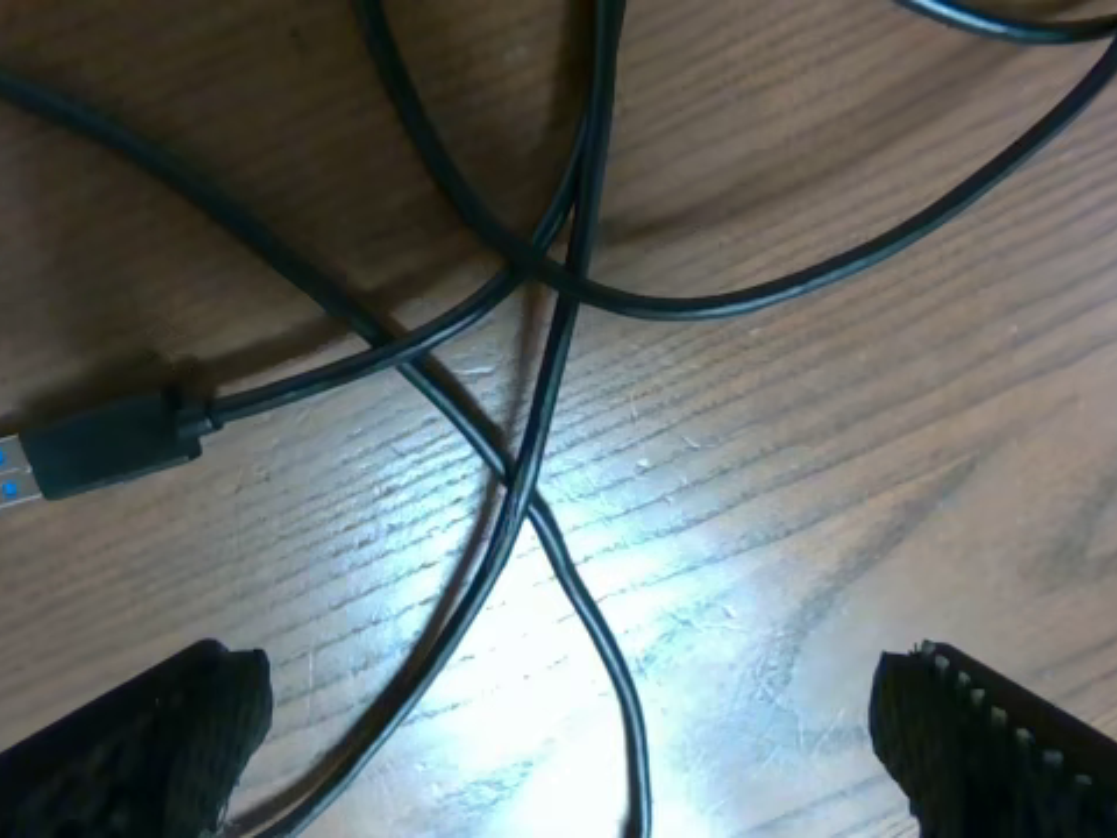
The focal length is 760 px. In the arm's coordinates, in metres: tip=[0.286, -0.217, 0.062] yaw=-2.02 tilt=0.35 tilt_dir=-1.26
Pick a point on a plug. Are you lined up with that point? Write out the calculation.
Plug: pixel (122, 441)
Spot straight below the gripper: (489, 511)
Offset right in the picture ≈ -0.066 m
Offset up in the picture ≈ 0.020 m
Picture right, in the arm's axes = (cos(yaw), sin(yaw)) = (cos(-2.02), sin(-2.02)) = (-0.434, -0.901)
Picture up, in the arm's axes = (-sin(yaw), cos(yaw)) = (0.901, -0.434)
Move = offset right * picture right + offset up * picture up = -0.066 * (-0.434, -0.901) + 0.020 * (0.901, -0.434) = (0.047, 0.051) m
New position = tip + move = (0.286, -0.217) + (0.047, 0.051) = (0.333, -0.166) m
Length of the move = sqrt(0.047^2 + 0.051^2) = 0.069 m
Lined up (within 0.02 m)? 0.069 >= 0.02, so no
